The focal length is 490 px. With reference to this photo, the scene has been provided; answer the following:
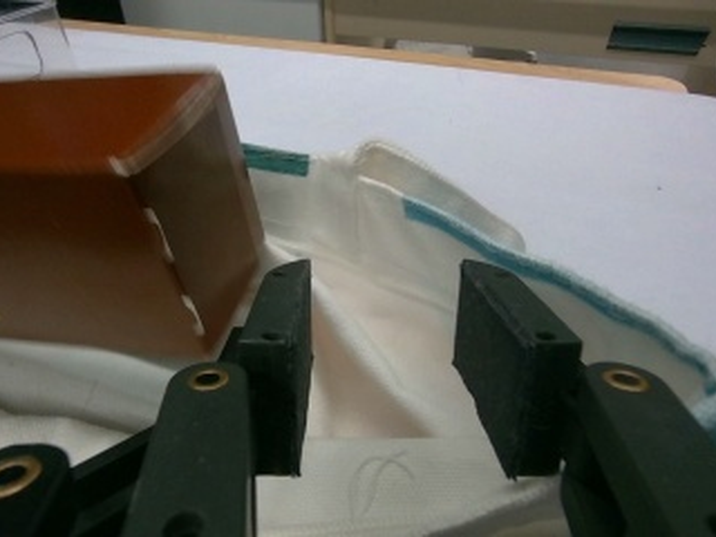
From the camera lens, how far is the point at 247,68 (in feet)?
1.446

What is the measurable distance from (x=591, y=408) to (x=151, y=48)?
0.549 meters

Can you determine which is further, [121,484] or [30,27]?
[30,27]

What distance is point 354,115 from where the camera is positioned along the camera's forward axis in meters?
0.359

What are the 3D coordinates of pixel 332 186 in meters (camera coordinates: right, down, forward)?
(-0.008, -0.026, 0.154)

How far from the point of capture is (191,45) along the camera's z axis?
0.495 meters

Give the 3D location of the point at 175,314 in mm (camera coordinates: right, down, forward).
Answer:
(-45, 11, 117)

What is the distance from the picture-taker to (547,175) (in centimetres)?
29.3

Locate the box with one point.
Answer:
(39, 211)

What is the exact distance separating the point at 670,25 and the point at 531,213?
1244 millimetres

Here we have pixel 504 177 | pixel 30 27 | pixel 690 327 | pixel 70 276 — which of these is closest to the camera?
pixel 70 276

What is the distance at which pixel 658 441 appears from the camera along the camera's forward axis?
2.21 inches

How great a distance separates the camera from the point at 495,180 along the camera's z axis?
0.947 ft

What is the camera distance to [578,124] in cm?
34.5

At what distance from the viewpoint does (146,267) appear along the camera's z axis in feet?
0.351

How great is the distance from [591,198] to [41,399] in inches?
11.01

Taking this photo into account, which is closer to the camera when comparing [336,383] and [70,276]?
[70,276]

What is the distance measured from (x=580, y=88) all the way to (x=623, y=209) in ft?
0.584
